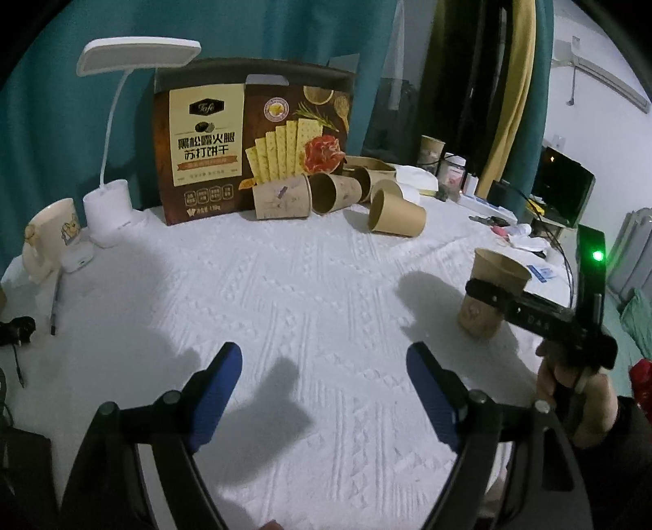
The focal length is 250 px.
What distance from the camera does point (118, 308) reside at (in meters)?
0.208

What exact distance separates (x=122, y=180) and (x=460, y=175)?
0.811 metres

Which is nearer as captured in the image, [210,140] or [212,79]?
[212,79]

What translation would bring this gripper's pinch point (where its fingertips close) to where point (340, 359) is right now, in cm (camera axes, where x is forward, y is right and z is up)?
(8.3, 1.5, -3.7)

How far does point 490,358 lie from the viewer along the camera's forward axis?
22.5cm

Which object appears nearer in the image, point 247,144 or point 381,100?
point 247,144

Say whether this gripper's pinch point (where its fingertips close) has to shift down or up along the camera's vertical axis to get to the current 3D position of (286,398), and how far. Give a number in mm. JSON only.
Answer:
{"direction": "down", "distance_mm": 59}

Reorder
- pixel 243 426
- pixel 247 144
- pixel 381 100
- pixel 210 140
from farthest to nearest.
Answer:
1. pixel 381 100
2. pixel 247 144
3. pixel 210 140
4. pixel 243 426

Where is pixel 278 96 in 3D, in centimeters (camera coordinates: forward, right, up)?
(30.5, -6.7, 27.7)

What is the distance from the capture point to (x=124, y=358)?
0.169 m

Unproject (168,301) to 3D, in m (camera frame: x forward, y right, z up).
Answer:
(0.231, -0.165, -0.026)

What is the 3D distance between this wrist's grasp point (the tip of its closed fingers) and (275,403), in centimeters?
8.4

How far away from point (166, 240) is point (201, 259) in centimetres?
8.5

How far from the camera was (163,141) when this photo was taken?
264 millimetres

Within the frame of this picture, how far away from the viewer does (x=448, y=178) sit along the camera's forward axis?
61.9cm

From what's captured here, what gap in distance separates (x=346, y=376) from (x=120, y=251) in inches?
13.79

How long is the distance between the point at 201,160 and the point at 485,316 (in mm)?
424

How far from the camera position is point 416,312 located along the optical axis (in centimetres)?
27.0

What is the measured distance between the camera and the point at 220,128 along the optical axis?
296mm

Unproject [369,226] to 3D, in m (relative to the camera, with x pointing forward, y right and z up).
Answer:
(0.405, 0.078, 0.084)

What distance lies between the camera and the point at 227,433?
0.481 feet

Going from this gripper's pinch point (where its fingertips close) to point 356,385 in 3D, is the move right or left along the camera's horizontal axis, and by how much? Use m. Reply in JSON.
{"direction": "right", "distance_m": 0.028}

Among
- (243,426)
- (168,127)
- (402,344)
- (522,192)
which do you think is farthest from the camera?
(522,192)

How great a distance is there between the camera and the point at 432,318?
0.265 metres

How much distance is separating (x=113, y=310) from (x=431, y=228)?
52.2cm

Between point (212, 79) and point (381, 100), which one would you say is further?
point (381, 100)

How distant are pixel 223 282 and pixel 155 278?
9.2cm
